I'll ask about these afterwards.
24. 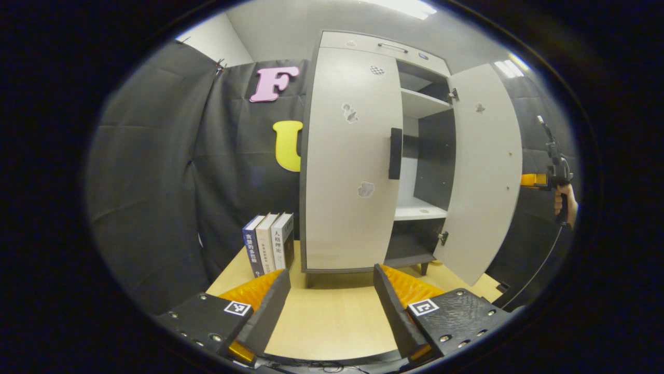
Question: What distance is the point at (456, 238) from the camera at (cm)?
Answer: 42

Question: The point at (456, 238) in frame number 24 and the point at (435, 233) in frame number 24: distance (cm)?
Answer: 12

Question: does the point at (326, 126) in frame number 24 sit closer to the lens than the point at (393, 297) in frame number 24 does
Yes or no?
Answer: No

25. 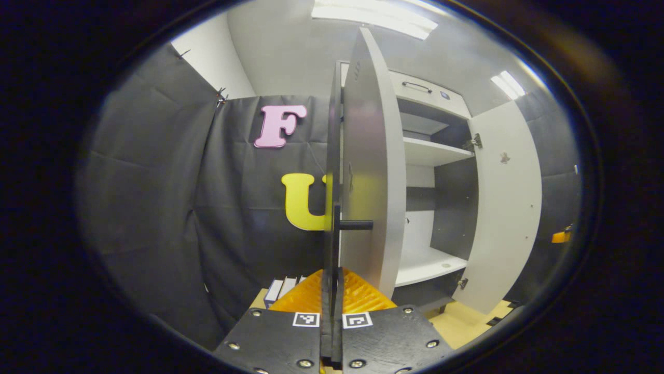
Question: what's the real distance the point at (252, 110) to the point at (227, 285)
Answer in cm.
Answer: 107

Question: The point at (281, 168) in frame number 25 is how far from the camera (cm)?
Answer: 72

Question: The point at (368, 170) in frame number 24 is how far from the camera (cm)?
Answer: 42

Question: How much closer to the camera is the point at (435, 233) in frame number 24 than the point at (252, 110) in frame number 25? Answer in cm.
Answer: 24

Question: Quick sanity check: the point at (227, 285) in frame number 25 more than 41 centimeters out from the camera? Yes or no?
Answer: Yes

